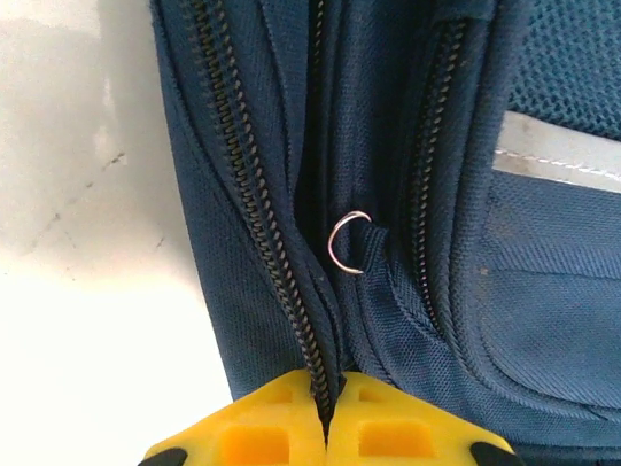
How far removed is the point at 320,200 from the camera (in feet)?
0.33

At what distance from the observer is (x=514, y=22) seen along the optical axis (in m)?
0.08

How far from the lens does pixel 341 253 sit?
103 millimetres

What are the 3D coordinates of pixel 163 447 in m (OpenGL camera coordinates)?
(-0.021, -0.031, -0.065)

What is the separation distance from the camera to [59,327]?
10.2 centimetres

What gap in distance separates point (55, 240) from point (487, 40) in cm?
9.5

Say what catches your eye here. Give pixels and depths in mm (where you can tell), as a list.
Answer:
- dark zipper track (253, 202): 81 mm
- small metal ring (347, 239)

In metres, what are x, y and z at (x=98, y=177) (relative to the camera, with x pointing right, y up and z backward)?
(-0.046, 0.012, -0.097)

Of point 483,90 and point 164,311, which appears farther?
point 164,311

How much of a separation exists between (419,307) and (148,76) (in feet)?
0.26

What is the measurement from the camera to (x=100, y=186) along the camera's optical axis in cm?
9.8

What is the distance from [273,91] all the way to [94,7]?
4.1cm

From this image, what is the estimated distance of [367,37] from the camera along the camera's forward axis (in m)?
0.09

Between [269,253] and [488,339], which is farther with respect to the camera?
[488,339]

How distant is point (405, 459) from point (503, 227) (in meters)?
0.07

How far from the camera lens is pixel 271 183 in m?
0.08

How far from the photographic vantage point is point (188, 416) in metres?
0.12
